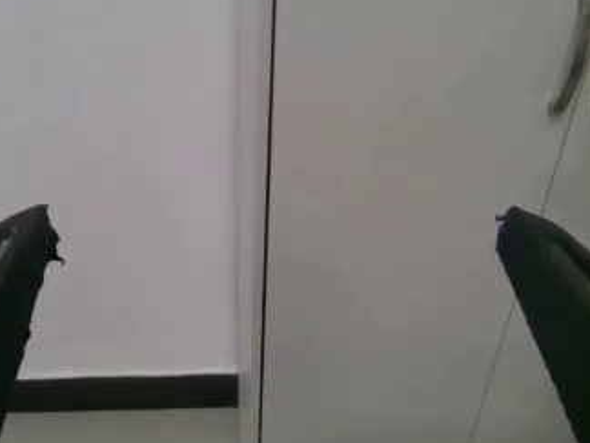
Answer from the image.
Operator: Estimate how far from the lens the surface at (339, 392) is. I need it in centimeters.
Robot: 61.5 cm
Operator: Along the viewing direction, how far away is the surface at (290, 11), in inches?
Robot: 16.2 in
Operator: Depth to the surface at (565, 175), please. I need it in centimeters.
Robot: 51.8 cm
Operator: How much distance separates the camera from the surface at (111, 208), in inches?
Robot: 29.2 in
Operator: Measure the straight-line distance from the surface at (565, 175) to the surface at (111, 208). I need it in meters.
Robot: 0.510 m
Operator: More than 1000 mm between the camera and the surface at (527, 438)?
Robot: No
